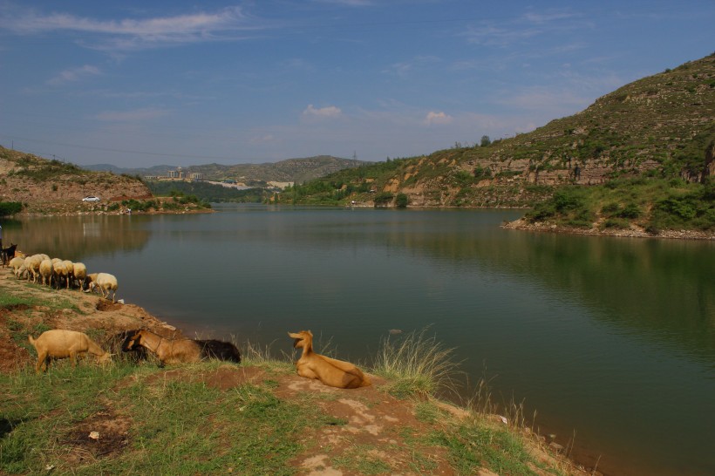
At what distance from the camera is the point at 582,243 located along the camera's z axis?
38.6m

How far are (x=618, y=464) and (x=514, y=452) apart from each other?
2824 mm

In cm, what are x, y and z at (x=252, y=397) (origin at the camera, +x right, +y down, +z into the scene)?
(-139, 210, 631)

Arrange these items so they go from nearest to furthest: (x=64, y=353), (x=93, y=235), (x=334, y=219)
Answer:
(x=64, y=353), (x=93, y=235), (x=334, y=219)

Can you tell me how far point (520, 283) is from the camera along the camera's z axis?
2191 cm

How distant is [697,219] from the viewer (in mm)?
41344

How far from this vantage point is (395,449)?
5520 mm

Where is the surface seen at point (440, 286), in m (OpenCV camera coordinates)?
(3.69, 2.14, 21.20)

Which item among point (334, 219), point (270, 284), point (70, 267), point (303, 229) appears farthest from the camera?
point (334, 219)

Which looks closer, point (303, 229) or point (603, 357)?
point (603, 357)

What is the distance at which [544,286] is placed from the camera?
21.4m

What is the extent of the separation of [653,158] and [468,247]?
4937 cm

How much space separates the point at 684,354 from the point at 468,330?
562cm

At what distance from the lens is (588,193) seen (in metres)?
50.6

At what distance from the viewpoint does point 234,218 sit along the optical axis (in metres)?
79.5

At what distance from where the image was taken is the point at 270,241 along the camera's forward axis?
4022 cm

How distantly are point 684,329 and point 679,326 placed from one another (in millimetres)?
284

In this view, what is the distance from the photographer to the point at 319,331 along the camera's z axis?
559 inches

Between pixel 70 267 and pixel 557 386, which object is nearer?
pixel 557 386

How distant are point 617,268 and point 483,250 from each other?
9.05 m

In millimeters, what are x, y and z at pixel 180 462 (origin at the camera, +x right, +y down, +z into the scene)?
(-1827, 2312, 4930)

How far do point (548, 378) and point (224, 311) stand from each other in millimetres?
10866

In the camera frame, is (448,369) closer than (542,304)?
Yes
